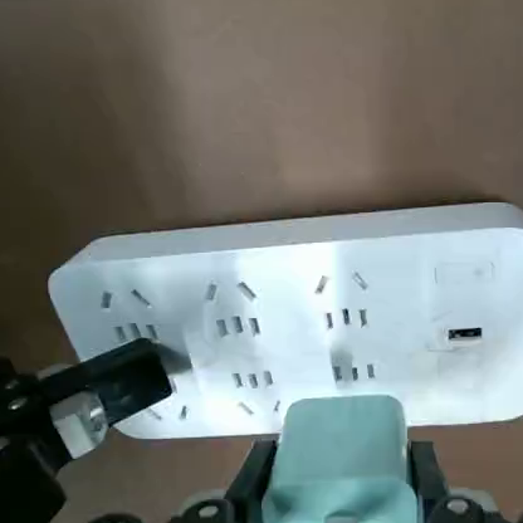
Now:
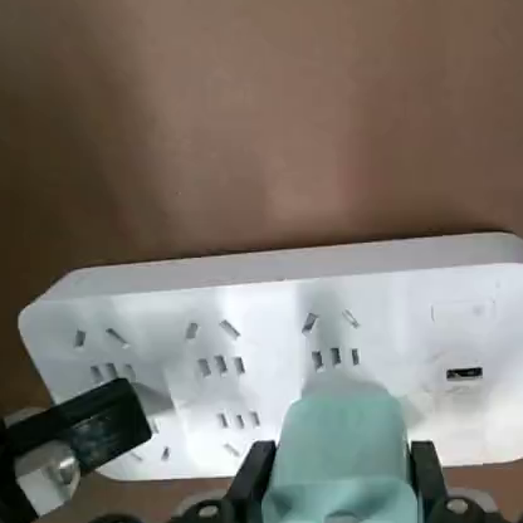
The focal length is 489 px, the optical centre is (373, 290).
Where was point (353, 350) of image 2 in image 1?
[362, 310]
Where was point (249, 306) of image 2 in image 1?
[265, 269]
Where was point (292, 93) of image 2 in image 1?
[306, 69]
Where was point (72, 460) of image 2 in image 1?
[100, 410]
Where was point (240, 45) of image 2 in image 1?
[258, 23]
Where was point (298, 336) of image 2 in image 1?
[311, 297]
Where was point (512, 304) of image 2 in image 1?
[510, 268]
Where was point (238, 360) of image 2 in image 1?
[253, 320]
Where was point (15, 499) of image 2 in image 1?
[53, 440]
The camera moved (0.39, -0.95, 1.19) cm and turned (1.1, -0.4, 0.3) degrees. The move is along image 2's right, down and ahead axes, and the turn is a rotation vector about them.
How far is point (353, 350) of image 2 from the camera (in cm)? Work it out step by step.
Same point in image 1: (362, 310)
Lens distortion: small
Corrected for the turn = (362, 310) rotated by (-1.1, 0.4, -0.3) degrees = (366, 319)
Disparity in y = 319 - 350 = -31 px
Pixels from centre = 319 - 290 = 29 px
Depth = (focal length * move down - pixels from centre * move ahead) / disparity = (489 * (-0.95) - 29 * 1.19) / (-31) = (-464.55 - 34.51) / (-31) = -499.06 / (-31) = 16.1 cm
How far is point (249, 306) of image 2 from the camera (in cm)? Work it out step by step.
Same point in image 1: (265, 269)
Lens distortion: small
Corrected for the turn = (265, 269) rotated by (-1.1, 0.4, -0.3) degrees = (269, 279)
Disparity in y = 279 - 306 = -27 px
Pixels from centre = 279 - 290 = -11 px
Depth = (focal length * move down - pixels from centre * move ahead) / disparity = (489 * (-0.95) - (-11) * 1.19) / (-27) = (-464.55 - (-13.09)) / (-27) = -451.46 / (-27) = 16.7 cm
